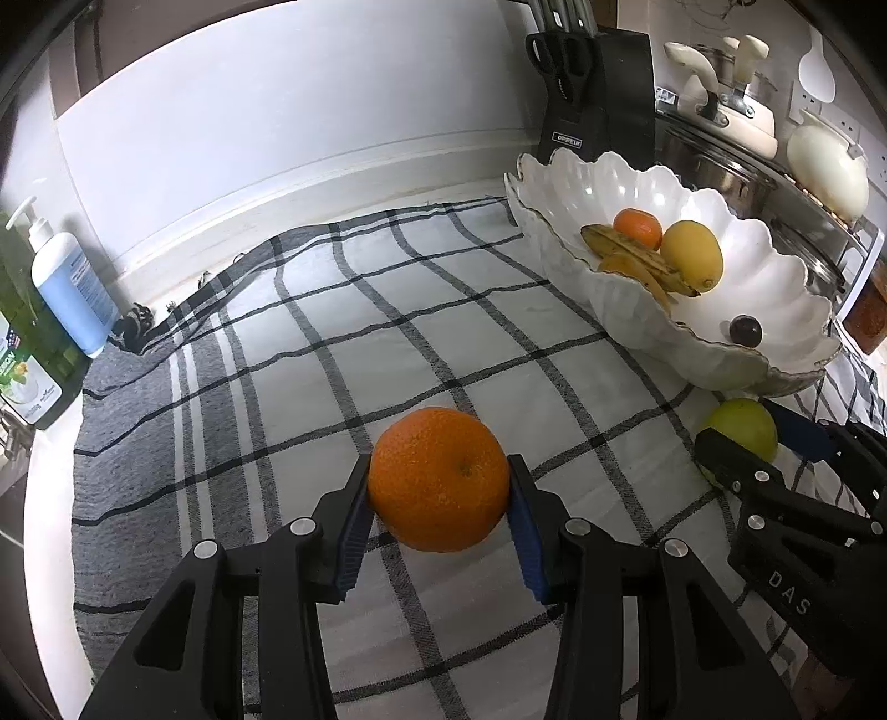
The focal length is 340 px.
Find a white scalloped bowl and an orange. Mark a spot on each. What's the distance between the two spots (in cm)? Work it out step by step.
White scalloped bowl: pixel (568, 193), depth ~ 25.5 cm
Orange: pixel (438, 471), depth ~ 9.2 cm
Difference across the image ~ 22.0 cm
Depth difference = 25.5 - 9.2 = 16.3 cm
Total distance = sqrt(difference across the image**2 + depth difference**2) = sqrt(22.0**2 + 16.3**2) = 27.4 cm
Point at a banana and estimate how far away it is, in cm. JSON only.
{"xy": [605, 241], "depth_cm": 22.3}
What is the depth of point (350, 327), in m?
0.21
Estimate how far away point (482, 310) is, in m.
0.22
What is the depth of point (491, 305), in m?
0.22
